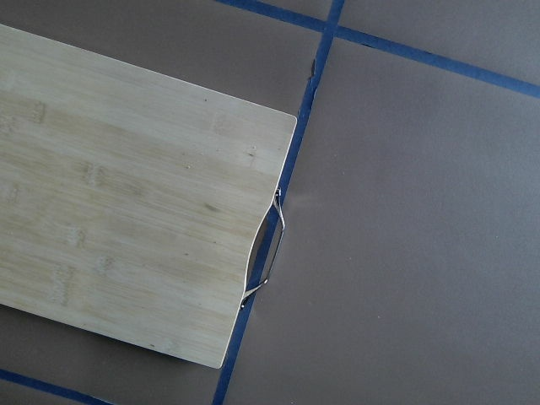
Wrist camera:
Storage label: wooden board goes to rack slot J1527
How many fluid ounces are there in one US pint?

There are 16 US fluid ounces in one US pint.

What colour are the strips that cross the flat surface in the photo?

Blue

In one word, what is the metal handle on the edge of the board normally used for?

Carrying

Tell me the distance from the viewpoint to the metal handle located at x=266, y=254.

The metal handle located at x=266, y=254 sits 14.5 in from the camera.

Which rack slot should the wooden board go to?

Slot J1527

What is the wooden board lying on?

The wooden board is lying on a flat grey surface marked with strips of tape.

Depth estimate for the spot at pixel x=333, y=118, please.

Judging by eye, the spot at pixel x=333, y=118 is 14.1 in from the camera.

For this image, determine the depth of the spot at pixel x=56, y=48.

Seen from the camera, the spot at pixel x=56, y=48 lies at a depth of 13.6 in.

